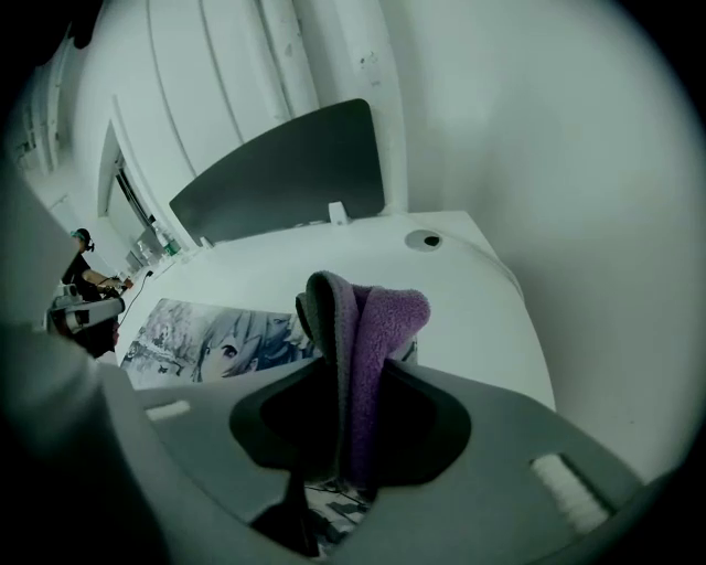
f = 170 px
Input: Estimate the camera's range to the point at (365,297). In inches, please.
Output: That's 4 in.
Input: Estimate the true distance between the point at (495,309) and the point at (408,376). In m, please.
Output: Around 0.17 m, point to point.
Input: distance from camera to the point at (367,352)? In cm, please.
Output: The depth is 8 cm.
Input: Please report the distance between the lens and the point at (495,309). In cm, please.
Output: I'd say 16 cm.
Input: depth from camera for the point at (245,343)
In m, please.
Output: I'd say 0.21 m.
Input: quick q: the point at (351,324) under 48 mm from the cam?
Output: no
